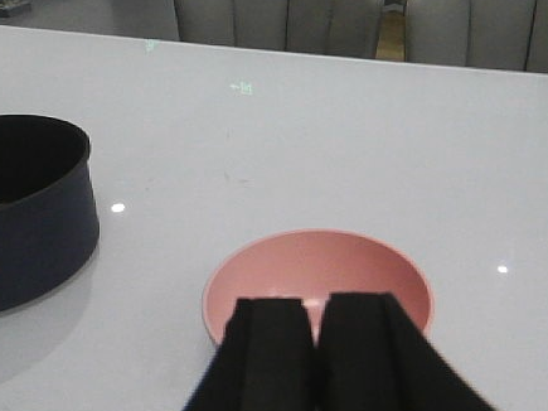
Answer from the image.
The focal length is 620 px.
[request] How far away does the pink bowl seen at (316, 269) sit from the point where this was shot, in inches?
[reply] Maybe 17.0 in.
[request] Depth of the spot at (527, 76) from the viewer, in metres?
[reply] The depth is 0.832 m.
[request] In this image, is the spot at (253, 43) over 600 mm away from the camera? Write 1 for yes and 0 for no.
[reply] 1
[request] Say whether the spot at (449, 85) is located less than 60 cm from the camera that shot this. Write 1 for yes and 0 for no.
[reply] 0
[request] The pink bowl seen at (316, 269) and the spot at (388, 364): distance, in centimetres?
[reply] About 33.7 cm, straight-line.
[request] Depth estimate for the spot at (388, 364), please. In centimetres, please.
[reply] 9.5 cm or so.
